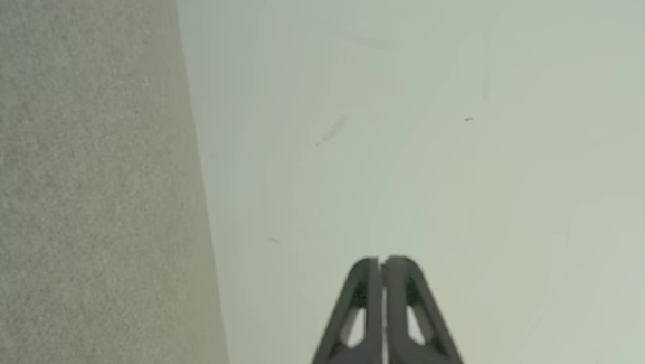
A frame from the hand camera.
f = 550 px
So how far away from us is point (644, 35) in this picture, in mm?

Close to 539 mm.

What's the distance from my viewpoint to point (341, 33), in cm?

Close to 58.6 cm.

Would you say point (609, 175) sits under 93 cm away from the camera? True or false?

true

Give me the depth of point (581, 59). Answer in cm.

It's roughly 56.2 cm from the lens.

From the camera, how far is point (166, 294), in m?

I'd estimate 0.310 m.

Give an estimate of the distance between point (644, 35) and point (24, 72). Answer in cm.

It comes to 56.6 cm.

